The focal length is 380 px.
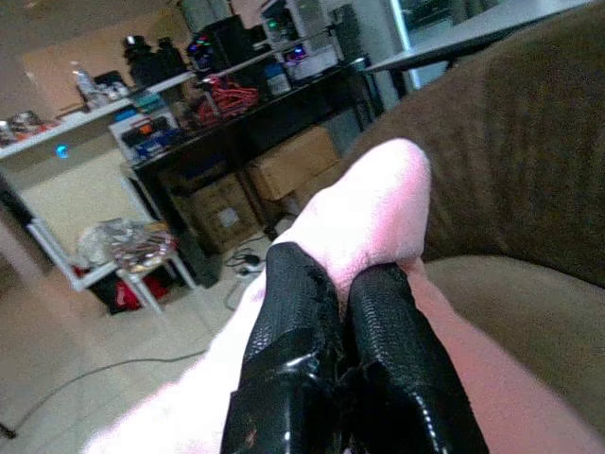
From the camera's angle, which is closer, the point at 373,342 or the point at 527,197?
the point at 373,342

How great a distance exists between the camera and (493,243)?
673 mm

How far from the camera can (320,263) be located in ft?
0.27

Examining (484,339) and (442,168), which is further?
(442,168)

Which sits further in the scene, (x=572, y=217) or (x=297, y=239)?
(x=572, y=217)

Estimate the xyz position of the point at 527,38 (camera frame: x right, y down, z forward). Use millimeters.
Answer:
(345, -281, 587)

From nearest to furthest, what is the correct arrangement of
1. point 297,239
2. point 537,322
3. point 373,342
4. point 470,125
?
point 373,342 → point 297,239 → point 537,322 → point 470,125

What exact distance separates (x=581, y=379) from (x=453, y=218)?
0.33 m

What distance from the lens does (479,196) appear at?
65.1cm

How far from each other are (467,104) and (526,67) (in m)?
0.10

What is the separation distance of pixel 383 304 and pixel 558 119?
585 mm

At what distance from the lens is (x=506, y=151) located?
0.60 metres

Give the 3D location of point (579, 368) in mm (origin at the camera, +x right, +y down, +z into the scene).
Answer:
(309, 164, 429)

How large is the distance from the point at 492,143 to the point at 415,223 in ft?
1.98

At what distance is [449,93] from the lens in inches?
26.40

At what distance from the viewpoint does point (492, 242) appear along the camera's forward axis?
26.49 inches

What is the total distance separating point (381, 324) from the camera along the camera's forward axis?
66 mm

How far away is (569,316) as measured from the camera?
495 mm

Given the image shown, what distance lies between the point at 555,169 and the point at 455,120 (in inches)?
7.29

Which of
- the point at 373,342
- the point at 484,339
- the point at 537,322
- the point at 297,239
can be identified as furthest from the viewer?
the point at 537,322

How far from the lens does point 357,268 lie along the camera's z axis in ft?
0.27

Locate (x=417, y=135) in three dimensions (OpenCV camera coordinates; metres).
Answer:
(0.208, -0.156, 0.695)
